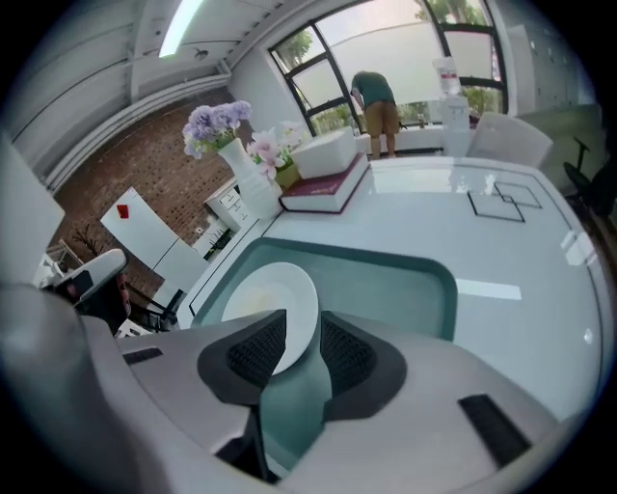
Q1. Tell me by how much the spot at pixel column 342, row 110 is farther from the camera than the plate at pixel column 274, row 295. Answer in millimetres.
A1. 1812 mm

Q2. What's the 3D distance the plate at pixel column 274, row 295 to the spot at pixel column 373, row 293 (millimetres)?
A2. 126 mm

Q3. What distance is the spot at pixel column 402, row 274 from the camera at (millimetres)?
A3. 147 mm

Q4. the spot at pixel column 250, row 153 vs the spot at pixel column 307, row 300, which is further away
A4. the spot at pixel column 250, row 153

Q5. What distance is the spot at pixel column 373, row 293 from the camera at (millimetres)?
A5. 149 mm

